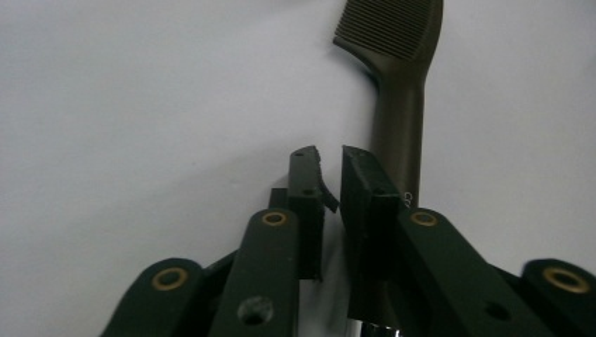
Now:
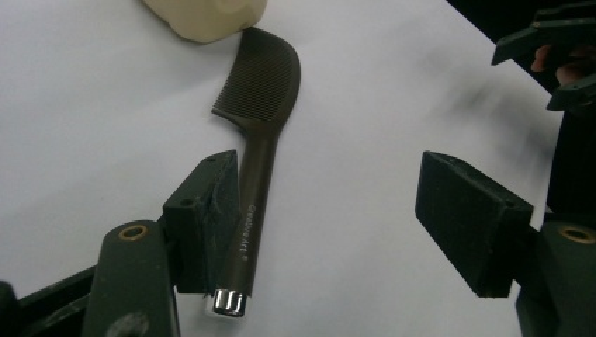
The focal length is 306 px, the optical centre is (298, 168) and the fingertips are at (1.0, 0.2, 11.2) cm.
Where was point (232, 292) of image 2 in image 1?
[381, 327]
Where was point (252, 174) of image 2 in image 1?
[397, 141]
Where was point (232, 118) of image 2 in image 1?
[361, 54]
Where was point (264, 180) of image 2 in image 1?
[414, 151]
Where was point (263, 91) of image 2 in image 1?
[398, 16]
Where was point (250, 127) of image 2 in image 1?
[387, 68]
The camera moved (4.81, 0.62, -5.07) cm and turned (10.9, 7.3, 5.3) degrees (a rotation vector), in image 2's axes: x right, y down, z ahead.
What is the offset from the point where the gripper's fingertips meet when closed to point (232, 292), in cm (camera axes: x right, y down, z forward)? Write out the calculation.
Same point in image 1: (381, 327)
Lens distortion: small
Corrected for the turn = (381, 327) rotated by (-10.9, -7.3, -5.3) degrees = (366, 395)
Disparity in x = 366 - 232 = 134 px
Pixels from centre = 366 - 298 = 68 px
Depth = (focal length × move right - pixels from centre × move ahead) / disparity = (306 × 4.81 - 68 × (-5.07)) / 134 = (1471.86 - (-344.76)) / 134 = 1816.62 / 134 = 13.6 cm
Right of the camera = (x - centre x) × depth / focal length = (232 - 298) × 13.6 / 306 = -2.9 cm
Down from the camera = (y - centre y) × depth / focal length = (292 - 168) × 13.6 / 306 = 5.5 cm
Offset = (right, down, depth) - fingertips = (-2.9, 5.5, 13.6) - (1.0, 0.2, 11.2) = (-3.9, 5.3, 2.4) cm
Between the fingers? no
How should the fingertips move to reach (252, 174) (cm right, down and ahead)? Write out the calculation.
Same point in image 1: (397, 141)
Lens distortion: small
Corrected for the turn = (397, 141) rotated by (-10.9, -7.3, -5.3) degrees = (355, 192)
Disparity in x = 355 - 252 = 103 px
Pixels from centre = 355 - 298 = 57 px
Depth = (focal length × move right - pixels from centre × move ahead) / disparity = (306 × 4.81 - 57 × (-5.07)) / 103 = (1471.86 - (-288.99)) / 103 = 1760.85 / 103 = 17.1 cm
Right of the camera = (x - centre x) × depth / focal length = (252 - 298) × 17.1 / 306 = -2.6 cm
Down from the camera = (y - centre y) × depth / focal length = (174 - 168) × 17.1 / 306 = 0.3 cm
Offset = (right, down, depth) - fingertips = (-2.6, 0.3, 17.1) - (1.0, 0.2, 11.2) = (-3.6, 0.1, 5.9) cm
Between the fingers? no
